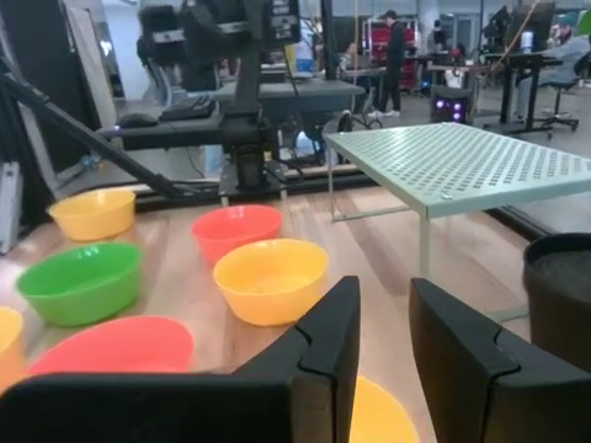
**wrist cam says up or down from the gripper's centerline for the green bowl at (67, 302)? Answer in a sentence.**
Aiming the end effector at the green bowl at (67, 302) requires, in the camera image, a move down.

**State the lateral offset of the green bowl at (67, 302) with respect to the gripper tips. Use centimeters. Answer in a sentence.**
For the fingers to line up with the green bowl at (67, 302), the hand should shift 28.3 centimeters left.

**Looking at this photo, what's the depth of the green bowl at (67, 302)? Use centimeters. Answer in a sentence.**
From the lens, the green bowl at (67, 302) is about 38.3 centimeters away.

